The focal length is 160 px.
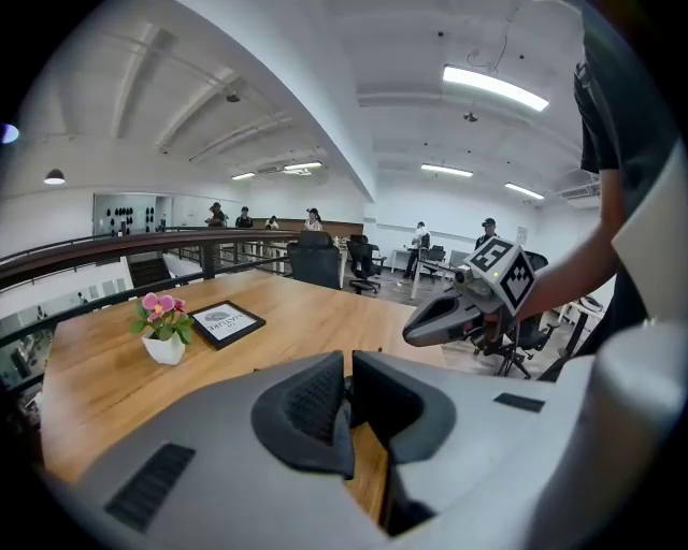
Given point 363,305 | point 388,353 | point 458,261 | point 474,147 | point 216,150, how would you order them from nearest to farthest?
point 388,353, point 363,305, point 458,261, point 474,147, point 216,150

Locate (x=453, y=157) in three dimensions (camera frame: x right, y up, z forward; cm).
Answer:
(271.7, 291.2, 310.5)

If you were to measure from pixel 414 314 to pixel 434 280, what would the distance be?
14.980 ft

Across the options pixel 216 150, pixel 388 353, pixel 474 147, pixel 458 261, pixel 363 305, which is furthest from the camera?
pixel 216 150

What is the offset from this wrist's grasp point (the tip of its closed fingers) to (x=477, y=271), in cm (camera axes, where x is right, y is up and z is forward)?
(17.6, 5.6, 7.7)

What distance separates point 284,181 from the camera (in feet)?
16.27

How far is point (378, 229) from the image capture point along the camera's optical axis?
4837mm

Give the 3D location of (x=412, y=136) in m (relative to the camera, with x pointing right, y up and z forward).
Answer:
(1.496, 3.025, 2.814)

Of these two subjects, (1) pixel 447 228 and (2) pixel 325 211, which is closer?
(1) pixel 447 228

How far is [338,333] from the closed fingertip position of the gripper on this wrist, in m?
0.35

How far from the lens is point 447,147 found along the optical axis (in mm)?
2838

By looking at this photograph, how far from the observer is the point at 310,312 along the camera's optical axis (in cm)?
53.4

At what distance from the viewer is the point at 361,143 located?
2.62m

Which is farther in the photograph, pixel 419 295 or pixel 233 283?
pixel 419 295

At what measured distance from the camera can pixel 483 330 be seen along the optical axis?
7.20 inches

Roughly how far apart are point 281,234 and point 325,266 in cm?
47.4

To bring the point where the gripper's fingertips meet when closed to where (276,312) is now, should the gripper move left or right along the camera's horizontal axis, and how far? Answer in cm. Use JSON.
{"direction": "left", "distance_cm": 23.0}

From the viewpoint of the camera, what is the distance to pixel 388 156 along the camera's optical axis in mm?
3719

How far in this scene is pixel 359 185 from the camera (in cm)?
329.3

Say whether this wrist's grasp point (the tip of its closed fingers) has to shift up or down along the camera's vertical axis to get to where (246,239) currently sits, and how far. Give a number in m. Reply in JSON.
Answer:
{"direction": "up", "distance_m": 0.275}

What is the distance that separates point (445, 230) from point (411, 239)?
1054 mm

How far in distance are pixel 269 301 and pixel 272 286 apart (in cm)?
16.4

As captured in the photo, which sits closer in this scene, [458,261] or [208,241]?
[208,241]

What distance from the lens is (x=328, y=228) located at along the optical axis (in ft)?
16.71

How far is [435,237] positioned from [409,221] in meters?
0.93

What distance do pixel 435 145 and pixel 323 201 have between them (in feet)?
11.54

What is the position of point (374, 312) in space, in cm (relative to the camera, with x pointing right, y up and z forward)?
(11.3, -14.8, 59.9)
